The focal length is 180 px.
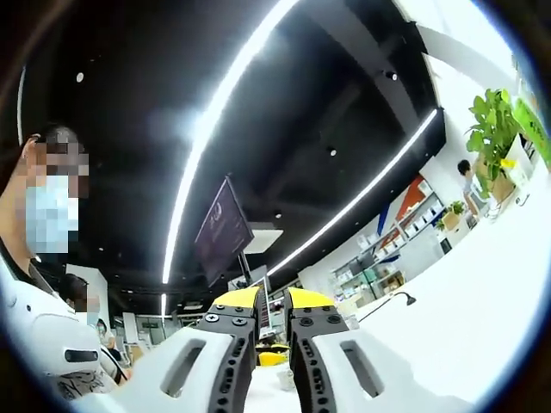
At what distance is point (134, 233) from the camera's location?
2556 millimetres

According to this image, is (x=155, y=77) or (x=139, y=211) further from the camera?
(x=139, y=211)

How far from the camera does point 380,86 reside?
1.945 metres

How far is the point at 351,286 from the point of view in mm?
4547

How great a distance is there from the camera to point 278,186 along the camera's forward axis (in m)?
2.875

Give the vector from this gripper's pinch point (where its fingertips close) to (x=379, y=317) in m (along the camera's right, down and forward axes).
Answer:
(0.382, 0.362, 0.367)

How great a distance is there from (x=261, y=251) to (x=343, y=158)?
2.526m

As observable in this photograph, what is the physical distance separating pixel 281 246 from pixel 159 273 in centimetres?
314.8

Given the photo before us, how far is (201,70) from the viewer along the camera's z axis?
53.31 inches

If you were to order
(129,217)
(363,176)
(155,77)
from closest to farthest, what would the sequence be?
(155,77), (129,217), (363,176)

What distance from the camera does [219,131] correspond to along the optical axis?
1.943 meters

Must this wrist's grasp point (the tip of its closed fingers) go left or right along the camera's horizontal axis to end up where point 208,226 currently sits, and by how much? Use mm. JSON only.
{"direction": "left", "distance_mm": 387}

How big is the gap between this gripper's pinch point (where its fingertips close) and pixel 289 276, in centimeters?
588.3

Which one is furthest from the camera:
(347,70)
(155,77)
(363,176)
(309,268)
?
(309,268)

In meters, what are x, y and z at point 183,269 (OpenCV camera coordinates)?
(-2.138, 1.528, 3.771)

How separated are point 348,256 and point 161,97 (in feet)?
18.911

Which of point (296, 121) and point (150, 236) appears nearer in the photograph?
point (296, 121)

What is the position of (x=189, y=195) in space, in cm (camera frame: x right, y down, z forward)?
(-122.2, -14.7, 246.0)

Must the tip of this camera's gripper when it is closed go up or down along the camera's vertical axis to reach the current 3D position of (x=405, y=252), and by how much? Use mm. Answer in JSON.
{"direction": "down", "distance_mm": 357}

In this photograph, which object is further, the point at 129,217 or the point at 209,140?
the point at 129,217

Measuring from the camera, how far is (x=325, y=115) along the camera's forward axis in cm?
217.3

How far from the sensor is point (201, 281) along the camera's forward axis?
446.0cm

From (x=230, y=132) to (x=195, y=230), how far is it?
73.22 inches

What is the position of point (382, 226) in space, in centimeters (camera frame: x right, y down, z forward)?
(327.3, 62.9, 472.7)

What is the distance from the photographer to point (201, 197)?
2.551 metres

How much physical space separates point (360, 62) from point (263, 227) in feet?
10.351

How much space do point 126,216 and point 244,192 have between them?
206.8cm
